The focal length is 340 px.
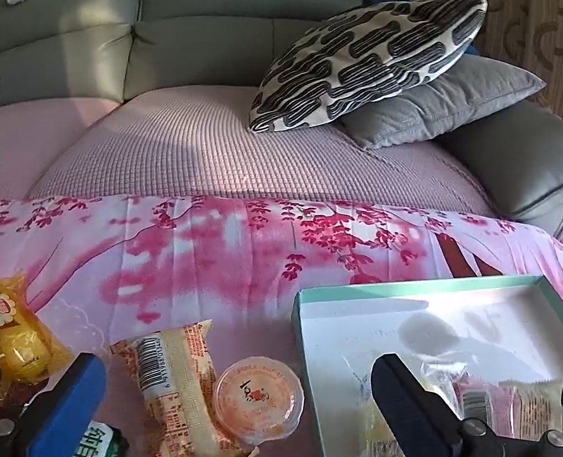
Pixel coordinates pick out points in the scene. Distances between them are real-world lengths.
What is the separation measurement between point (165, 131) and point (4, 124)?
493mm

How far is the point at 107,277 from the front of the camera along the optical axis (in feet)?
0.812

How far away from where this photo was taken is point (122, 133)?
0.478m

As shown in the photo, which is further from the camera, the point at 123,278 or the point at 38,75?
the point at 38,75

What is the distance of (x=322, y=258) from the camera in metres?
0.297

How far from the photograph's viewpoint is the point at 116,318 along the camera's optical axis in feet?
0.715

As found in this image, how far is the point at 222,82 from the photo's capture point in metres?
0.817

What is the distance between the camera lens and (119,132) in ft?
1.581

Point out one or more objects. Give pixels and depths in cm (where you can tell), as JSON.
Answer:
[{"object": "beige packet", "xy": [178, 396], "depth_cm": 14.2}, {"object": "orange jelly cup", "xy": [258, 397], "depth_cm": 15.6}, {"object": "clear-wrapped pastry", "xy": [380, 445]}, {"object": "yellow packet", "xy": [11, 333], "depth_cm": 14.4}, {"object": "pink cartoon cloth", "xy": [210, 259], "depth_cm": 27.9}, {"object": "green packet", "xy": [90, 456], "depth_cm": 11.5}]

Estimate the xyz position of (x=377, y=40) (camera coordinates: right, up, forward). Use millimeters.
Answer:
(146, 274, 421)

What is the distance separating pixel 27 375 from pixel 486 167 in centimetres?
65.2

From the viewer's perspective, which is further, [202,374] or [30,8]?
[30,8]

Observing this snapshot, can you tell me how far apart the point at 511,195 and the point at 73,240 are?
60.1cm

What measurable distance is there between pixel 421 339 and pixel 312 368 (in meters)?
0.094

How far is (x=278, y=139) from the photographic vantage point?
1.579 feet

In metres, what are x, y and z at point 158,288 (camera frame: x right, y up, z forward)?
(-0.096, -0.046, 0.248)

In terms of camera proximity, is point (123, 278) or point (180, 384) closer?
point (180, 384)

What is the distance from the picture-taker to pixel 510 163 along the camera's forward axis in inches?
18.32
